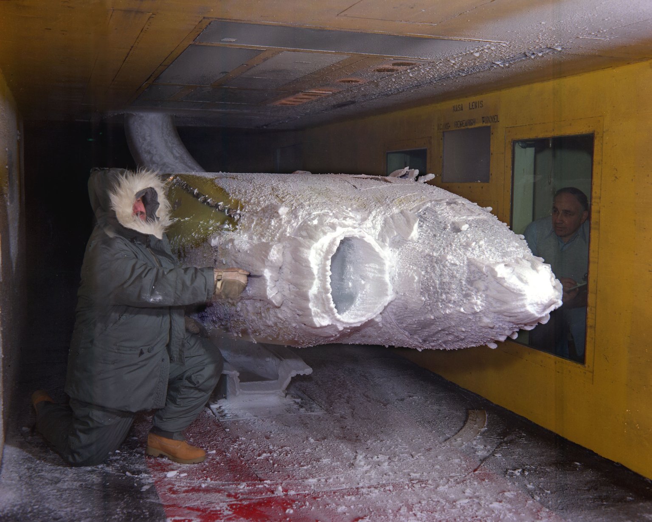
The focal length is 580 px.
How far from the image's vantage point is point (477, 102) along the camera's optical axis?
4.14m

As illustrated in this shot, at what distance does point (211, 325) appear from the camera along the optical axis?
124 inches

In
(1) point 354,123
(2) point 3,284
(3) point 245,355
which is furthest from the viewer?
(1) point 354,123

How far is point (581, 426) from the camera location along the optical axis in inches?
132

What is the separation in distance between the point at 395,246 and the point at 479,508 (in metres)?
1.27

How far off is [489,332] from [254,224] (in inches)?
48.9

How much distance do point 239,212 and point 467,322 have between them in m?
1.28

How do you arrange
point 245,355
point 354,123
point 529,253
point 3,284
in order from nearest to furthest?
point 529,253 → point 3,284 → point 245,355 → point 354,123

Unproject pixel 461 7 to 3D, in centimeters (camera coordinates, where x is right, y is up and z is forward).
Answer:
(53, 100, 228)

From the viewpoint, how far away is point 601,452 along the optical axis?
3.23 m

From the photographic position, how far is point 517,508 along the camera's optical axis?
2.67m

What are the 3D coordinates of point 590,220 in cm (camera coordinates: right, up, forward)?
(152, 23, 331)

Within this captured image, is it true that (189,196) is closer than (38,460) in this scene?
No

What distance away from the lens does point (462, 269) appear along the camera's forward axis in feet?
8.50

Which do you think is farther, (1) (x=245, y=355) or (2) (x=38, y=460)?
(1) (x=245, y=355)

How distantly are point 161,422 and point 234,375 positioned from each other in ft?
2.61

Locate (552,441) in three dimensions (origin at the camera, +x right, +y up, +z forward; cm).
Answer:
(136, -108, 346)

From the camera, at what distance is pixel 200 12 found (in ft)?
7.68

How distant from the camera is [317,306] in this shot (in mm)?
2568

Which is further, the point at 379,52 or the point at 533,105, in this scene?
the point at 533,105

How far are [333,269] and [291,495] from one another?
1.08 metres

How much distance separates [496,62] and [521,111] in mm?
693

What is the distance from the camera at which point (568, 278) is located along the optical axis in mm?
3553
